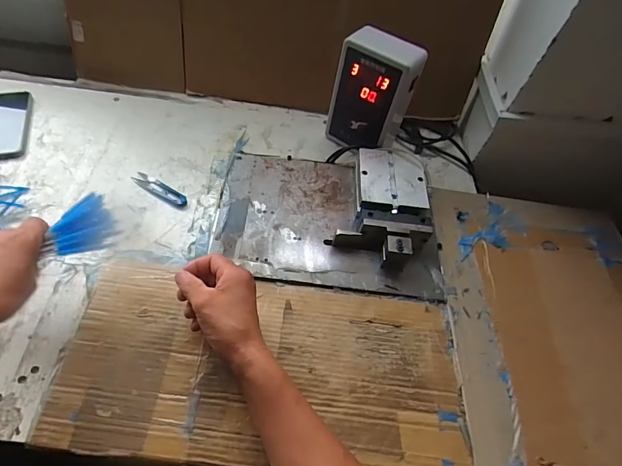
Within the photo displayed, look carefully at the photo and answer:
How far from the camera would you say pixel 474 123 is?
0.723 meters

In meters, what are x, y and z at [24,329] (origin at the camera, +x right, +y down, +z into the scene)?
(-0.341, 0.115, 0.425)

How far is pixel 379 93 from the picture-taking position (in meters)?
0.581

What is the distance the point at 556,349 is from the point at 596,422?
8.4cm

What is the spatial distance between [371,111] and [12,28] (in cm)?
78.9

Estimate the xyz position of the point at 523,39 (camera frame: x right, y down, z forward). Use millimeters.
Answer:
(309, -285, 601)

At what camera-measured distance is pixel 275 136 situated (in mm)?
683

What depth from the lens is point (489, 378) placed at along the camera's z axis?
18.69 inches

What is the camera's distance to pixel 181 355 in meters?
0.433

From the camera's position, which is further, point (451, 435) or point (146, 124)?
point (146, 124)

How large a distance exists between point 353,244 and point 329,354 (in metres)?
0.157

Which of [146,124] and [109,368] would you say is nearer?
[109,368]

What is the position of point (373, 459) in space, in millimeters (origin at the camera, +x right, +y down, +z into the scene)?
(62, 231, 402)

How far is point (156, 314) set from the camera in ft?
1.497

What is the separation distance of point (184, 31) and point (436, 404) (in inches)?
27.75

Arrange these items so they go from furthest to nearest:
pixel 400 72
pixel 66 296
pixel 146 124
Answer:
pixel 146 124 > pixel 400 72 > pixel 66 296

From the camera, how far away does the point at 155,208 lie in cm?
55.6

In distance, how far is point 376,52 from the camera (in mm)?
543

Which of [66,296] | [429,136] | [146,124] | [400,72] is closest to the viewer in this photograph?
[66,296]

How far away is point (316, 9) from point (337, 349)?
566 millimetres

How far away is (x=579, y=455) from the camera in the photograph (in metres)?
0.482

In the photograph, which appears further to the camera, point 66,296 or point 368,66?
point 368,66

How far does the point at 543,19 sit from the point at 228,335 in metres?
0.591
